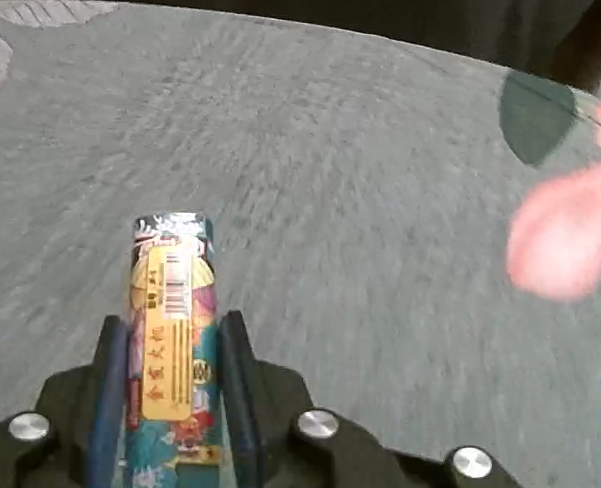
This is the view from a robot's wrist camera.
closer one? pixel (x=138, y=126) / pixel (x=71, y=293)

pixel (x=71, y=293)

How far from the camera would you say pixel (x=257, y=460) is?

~7.9 cm

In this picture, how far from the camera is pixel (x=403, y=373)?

~17.0 cm

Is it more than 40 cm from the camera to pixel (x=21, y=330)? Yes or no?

no

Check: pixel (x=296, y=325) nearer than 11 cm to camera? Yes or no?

no

